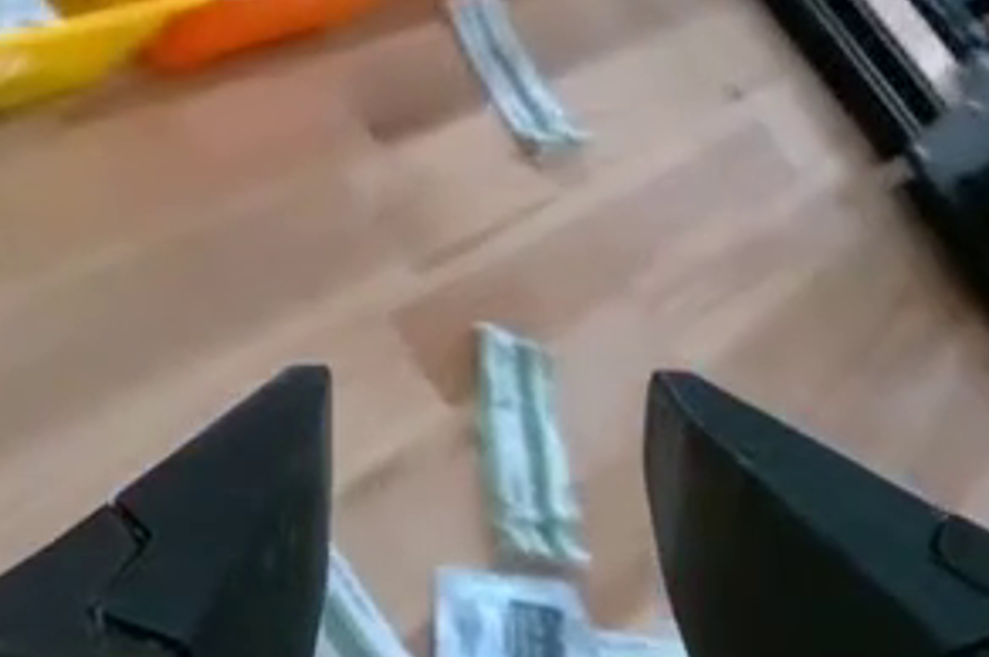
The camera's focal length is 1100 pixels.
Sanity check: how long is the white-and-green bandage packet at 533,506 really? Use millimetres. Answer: 81 mm
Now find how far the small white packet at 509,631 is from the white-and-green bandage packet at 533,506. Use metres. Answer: 0.044 m
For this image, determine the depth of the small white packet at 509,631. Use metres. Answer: 0.329 m
